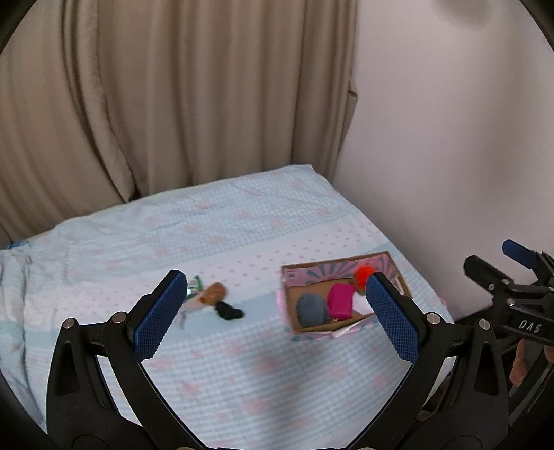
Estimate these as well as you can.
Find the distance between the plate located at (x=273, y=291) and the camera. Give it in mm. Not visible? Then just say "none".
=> none
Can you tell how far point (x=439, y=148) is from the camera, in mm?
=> 528
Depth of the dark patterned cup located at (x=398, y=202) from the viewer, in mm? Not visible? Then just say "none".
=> none
